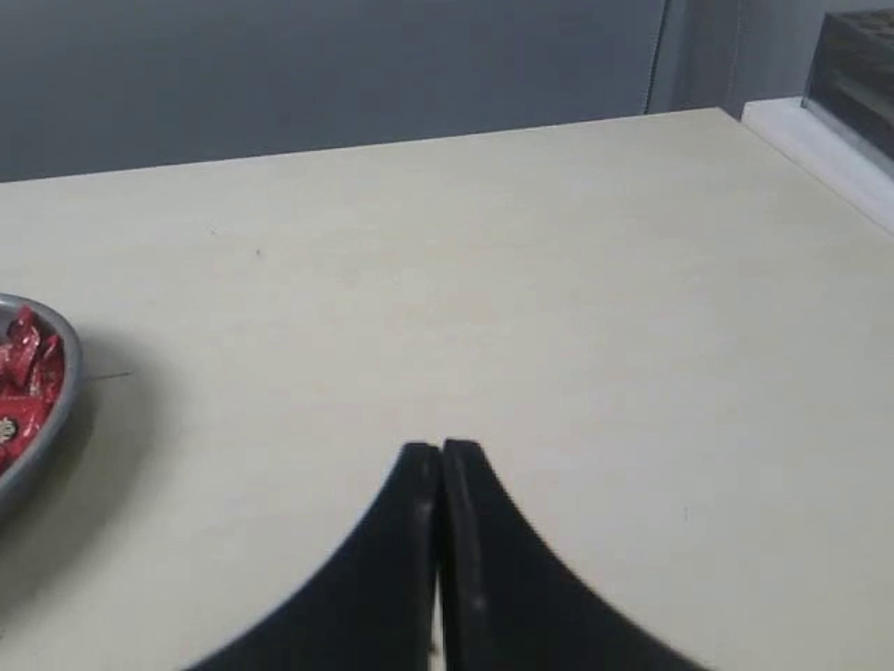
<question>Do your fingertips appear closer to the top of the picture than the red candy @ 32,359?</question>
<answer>no</answer>
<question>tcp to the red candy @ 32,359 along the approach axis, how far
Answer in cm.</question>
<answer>about 23.9 cm</answer>
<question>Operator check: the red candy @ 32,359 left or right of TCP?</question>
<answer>left</answer>
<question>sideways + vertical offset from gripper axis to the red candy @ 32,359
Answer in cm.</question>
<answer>left: 21.7 cm, down: 8.5 cm</answer>
